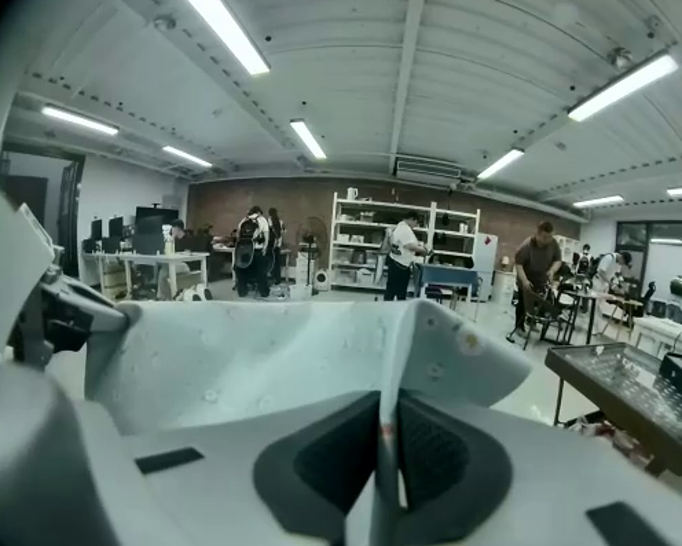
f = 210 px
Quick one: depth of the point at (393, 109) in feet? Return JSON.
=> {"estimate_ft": 8.0}
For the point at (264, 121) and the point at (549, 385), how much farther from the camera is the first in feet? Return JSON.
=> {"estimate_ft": 6.4}
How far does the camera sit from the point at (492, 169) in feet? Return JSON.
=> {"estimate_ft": 8.9}
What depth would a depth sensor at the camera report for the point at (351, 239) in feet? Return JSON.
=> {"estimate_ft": 14.2}
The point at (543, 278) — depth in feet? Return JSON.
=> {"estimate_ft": 5.9}
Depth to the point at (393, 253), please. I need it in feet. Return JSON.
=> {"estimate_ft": 9.0}
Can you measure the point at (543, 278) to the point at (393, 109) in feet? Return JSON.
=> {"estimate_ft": 9.9}
